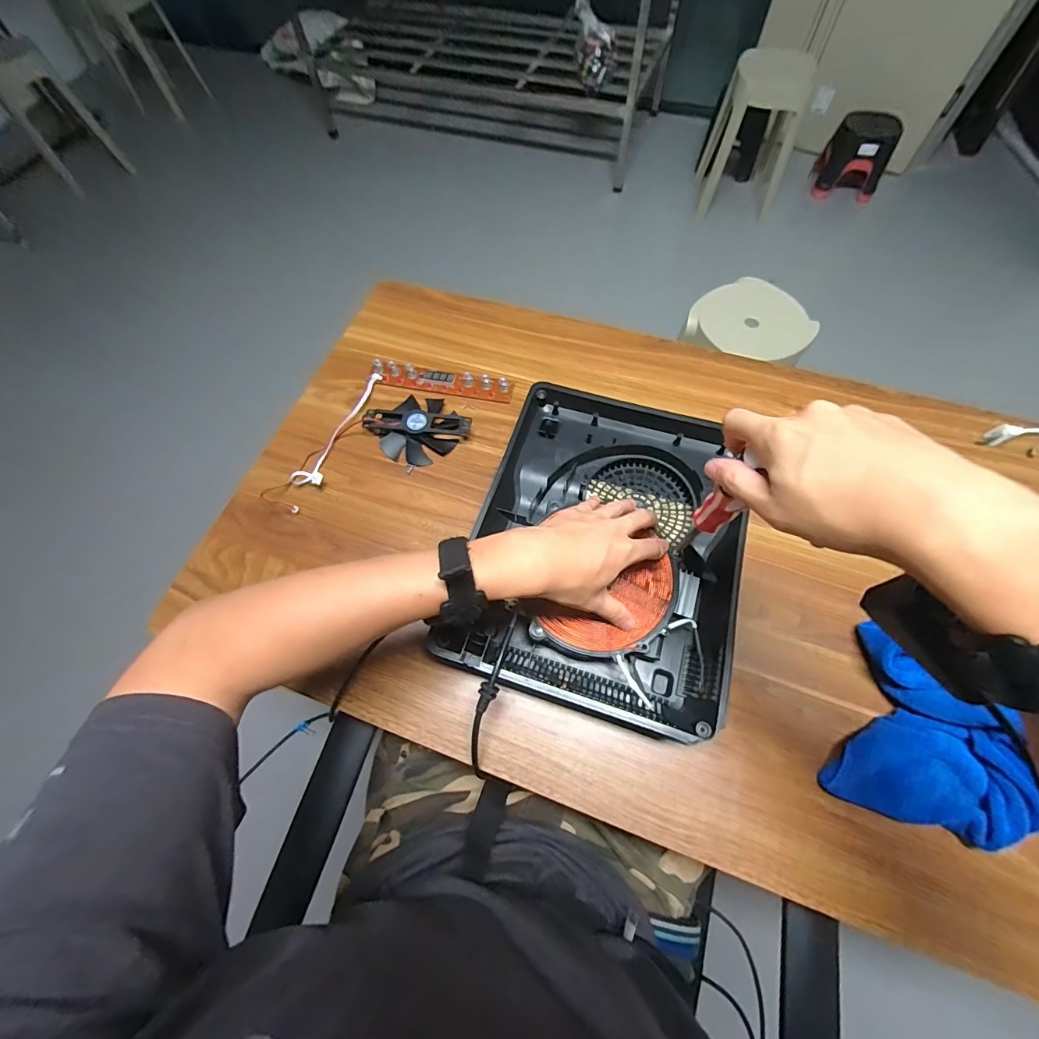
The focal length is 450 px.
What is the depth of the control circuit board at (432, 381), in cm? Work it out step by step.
Edges: (370, 371), (511, 391)
Real size ≈ 20.0 cm
Apparent size = √((511 - 370)² + (391 - 371)²) = 142 px
Depth = focal length · real size / apparent size = 450 · 20.0 / 142 = 63.4 cm
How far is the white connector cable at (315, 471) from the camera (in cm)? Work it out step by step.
Edges: (382, 371), (291, 485)
Real size ≈ 19.6 cm
Apparent size = √((382 - 291)² + (485 - 371)²) = 146 px
Depth = focal length · real size / apparent size = 450 · 19.6 / 146 = 60.4 cm
